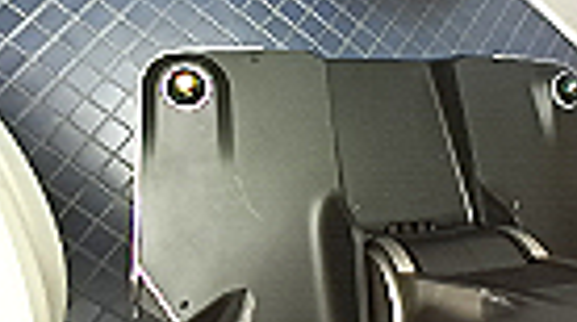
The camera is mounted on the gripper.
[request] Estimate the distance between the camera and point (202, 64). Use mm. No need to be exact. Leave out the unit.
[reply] 442
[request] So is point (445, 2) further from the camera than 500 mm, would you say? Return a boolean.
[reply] True
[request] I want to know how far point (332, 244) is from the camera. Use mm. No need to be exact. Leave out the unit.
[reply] 411
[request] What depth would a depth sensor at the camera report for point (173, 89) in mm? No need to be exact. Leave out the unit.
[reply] 419
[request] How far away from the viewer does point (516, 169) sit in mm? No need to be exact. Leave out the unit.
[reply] 491
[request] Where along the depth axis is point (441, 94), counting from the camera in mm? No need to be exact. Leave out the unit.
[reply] 547
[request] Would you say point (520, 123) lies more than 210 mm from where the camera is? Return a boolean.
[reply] True
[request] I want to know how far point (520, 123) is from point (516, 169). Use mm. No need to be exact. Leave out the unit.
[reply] 70
